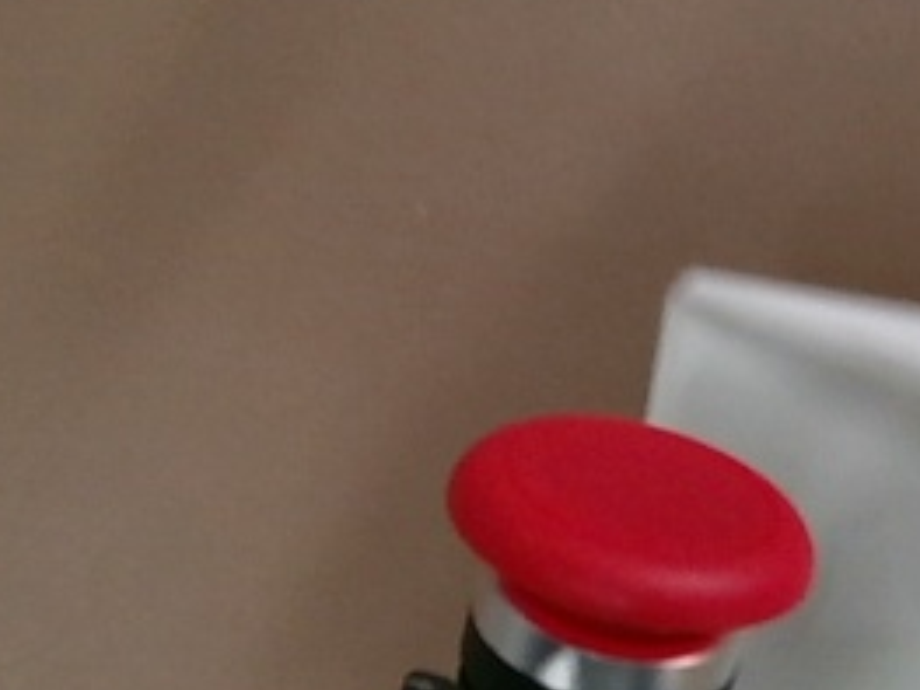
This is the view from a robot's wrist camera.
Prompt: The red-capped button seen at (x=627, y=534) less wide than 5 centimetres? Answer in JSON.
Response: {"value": true}

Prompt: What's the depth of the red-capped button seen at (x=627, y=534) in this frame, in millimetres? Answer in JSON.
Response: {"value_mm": 140}

